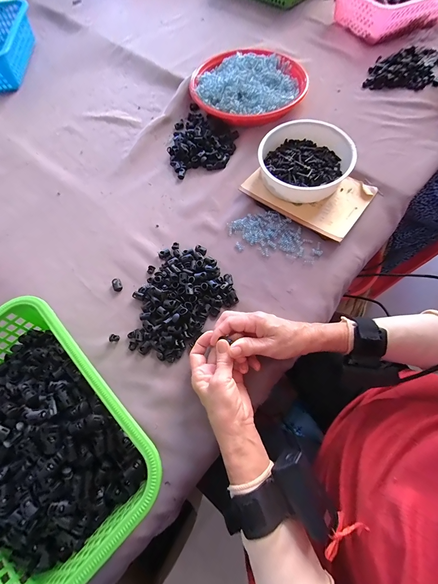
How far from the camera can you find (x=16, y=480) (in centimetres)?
27.2

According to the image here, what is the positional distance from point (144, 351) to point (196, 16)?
0.97 meters

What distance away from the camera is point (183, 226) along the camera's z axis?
0.46 m

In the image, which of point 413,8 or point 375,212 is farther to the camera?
point 413,8

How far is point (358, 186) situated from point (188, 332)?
16.02 inches

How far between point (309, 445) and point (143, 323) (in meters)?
0.36

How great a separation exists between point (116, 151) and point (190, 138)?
0.556ft

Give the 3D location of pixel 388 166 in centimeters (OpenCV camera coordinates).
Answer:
(32.7, -24.1, 48.1)

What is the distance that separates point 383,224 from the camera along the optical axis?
1.441 ft

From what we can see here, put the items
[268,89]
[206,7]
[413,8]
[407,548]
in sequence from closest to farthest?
[407,548] → [268,89] → [413,8] → [206,7]

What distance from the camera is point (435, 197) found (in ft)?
2.01

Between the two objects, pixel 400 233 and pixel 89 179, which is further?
pixel 400 233

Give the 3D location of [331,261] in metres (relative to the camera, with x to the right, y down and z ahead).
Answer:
(0.187, -0.050, 0.416)

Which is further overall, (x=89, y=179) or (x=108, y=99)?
(x=108, y=99)

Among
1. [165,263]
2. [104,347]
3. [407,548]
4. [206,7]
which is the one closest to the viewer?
[407,548]

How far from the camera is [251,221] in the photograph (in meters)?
0.45

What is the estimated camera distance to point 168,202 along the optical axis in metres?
0.48

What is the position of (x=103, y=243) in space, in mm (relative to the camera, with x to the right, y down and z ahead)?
(-209, -87, 451)

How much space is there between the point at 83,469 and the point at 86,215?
0.41 metres

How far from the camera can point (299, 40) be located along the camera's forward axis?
0.65 m

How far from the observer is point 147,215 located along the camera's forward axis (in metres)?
0.47

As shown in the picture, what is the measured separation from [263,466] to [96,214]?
481mm

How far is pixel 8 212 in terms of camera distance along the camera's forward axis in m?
0.49
